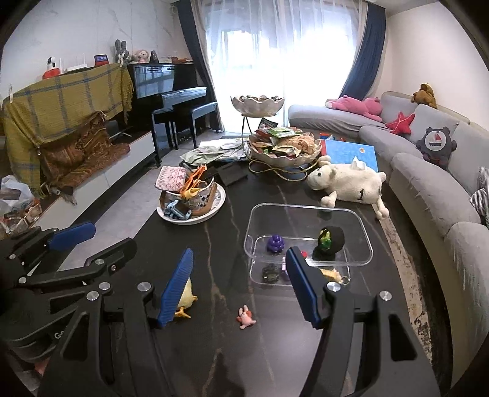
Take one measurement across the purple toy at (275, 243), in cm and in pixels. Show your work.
Actual span ~ 4.4 cm
Opposite edges: (275, 234), (275, 254)
Span in pixels = 254 - 234 = 20 px
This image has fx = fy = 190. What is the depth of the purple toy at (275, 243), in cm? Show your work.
Distance = focal length * actual span / span in pixels = 190 * 4.4 / 20 = 41.8 cm
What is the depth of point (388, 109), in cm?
155.9
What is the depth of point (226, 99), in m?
2.496
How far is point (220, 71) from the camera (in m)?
2.313
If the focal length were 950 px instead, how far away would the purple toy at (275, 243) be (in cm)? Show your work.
Distance = focal length * actual span / span in pixels = 950 * 4.4 / 20 = 209.0 cm
